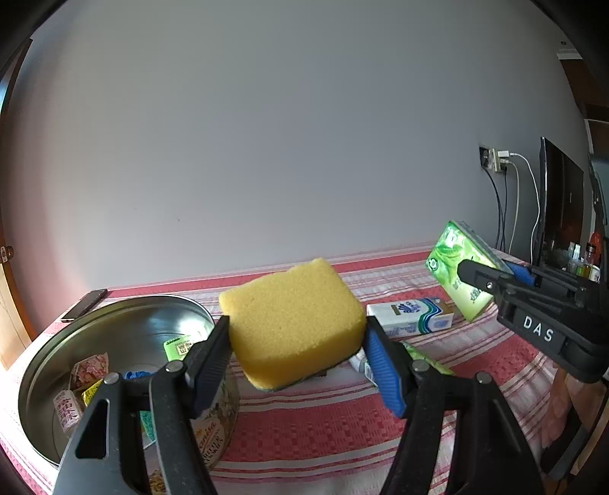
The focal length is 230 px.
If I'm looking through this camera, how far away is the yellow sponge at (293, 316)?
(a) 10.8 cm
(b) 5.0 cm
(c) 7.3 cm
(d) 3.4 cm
a
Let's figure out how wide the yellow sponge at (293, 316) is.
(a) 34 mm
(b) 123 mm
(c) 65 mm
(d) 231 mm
c
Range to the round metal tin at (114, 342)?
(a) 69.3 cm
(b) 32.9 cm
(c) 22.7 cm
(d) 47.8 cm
c
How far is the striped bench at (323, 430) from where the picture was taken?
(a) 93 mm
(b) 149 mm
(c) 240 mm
b
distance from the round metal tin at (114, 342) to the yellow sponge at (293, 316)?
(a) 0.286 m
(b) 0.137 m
a
